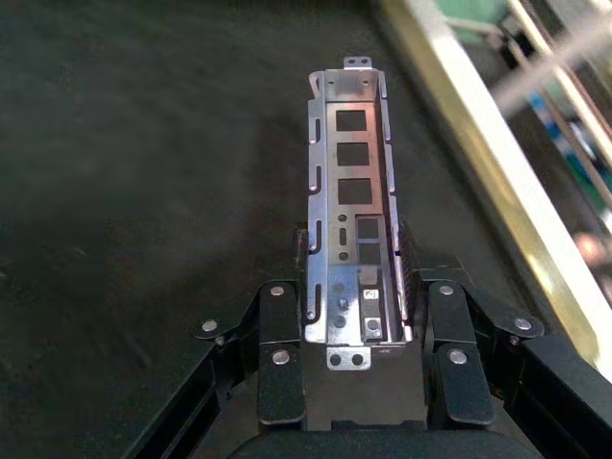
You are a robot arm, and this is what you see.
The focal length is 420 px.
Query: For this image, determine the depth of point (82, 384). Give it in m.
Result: Somewhere near 0.170 m.
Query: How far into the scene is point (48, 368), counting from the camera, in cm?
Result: Somewhere near 16.6 cm.
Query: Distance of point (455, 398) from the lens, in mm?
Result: Looks like 86 mm.
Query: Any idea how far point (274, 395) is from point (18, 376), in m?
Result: 0.125 m
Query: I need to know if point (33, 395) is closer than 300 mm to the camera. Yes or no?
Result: Yes.
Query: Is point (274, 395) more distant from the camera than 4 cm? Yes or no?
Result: Yes.
